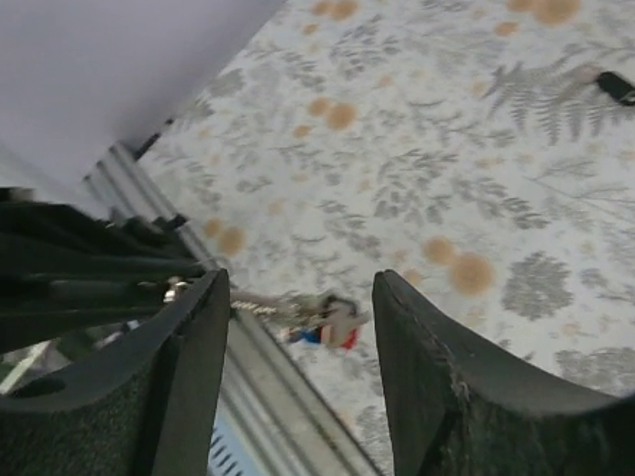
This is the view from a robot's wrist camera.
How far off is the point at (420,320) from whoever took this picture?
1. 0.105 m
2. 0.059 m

1

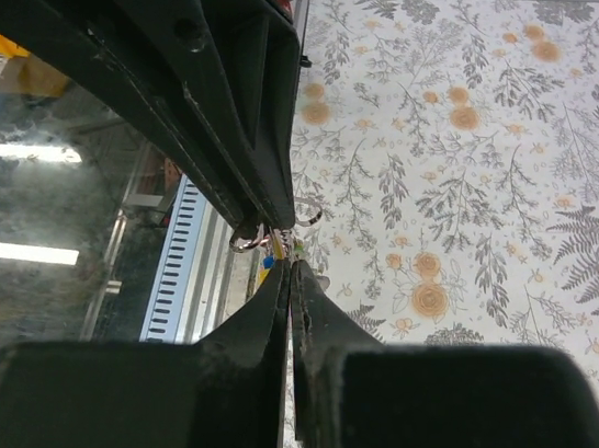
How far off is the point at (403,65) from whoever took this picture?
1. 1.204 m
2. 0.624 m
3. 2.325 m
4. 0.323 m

2

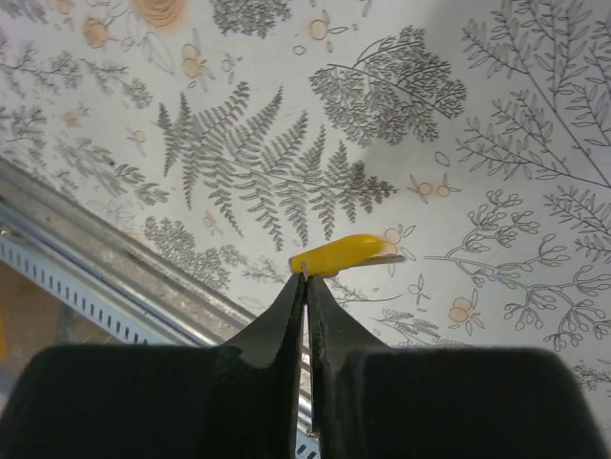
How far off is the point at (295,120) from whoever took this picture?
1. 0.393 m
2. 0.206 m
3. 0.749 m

2

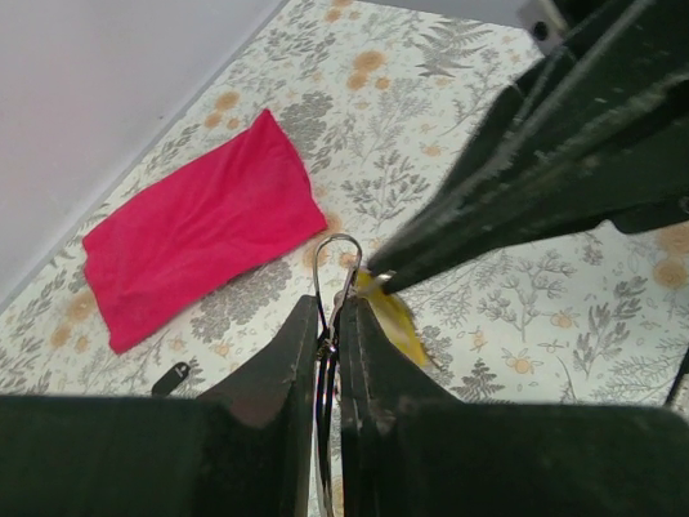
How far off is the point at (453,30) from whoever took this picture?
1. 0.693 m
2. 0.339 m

1

